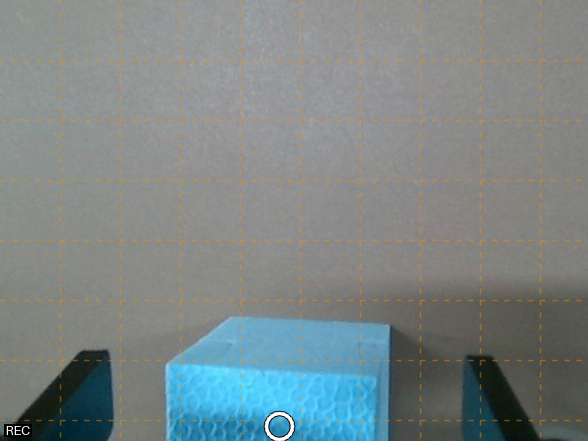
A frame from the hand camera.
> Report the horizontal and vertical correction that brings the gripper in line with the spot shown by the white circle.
left by 3 millimeters, down by 13 millimeters
